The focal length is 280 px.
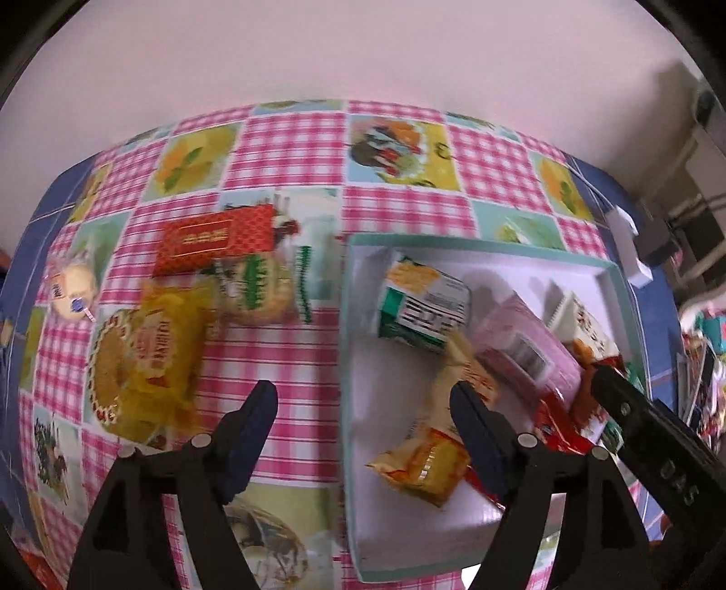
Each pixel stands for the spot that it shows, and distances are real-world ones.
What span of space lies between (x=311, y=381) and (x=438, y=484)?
10.4 centimetres

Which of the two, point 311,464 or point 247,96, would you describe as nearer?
point 311,464

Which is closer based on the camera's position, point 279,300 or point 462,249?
point 279,300

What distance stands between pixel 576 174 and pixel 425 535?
507 millimetres

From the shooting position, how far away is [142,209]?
0.743ft

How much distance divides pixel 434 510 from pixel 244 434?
148 mm

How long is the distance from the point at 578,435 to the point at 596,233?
0.930ft

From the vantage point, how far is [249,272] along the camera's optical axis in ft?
0.60

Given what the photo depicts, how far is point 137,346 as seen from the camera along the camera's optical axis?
132mm

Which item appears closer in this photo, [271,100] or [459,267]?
[459,267]

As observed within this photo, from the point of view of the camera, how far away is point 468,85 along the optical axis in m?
0.26

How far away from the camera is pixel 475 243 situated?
19.9cm

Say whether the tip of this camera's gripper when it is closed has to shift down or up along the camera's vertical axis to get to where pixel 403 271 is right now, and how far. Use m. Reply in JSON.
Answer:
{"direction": "up", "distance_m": 0.061}

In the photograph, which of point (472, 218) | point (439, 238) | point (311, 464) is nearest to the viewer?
point (311, 464)

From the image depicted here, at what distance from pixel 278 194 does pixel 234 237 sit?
6.3 centimetres

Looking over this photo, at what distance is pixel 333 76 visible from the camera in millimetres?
260

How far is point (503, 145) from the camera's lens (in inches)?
11.30

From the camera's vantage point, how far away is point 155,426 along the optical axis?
0.511 ft

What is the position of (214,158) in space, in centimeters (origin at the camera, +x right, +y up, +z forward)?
(-16.7, 17.4, 24.9)

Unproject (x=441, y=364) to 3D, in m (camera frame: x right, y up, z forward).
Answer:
(0.055, -0.037, 0.187)

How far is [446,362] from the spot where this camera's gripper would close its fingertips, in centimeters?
5.3

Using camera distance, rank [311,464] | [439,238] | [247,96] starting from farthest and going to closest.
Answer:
[247,96] → [439,238] → [311,464]

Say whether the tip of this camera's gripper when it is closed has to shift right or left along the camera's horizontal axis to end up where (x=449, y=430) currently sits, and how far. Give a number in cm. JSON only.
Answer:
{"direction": "right", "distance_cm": 4.6}

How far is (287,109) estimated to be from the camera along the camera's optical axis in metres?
0.28

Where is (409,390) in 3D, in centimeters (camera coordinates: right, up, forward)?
(3.2, -5.3, 17.9)

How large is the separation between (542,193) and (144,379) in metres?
0.43

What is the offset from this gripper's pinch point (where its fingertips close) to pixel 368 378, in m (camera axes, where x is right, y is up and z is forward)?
(0.005, -0.009, 0.050)
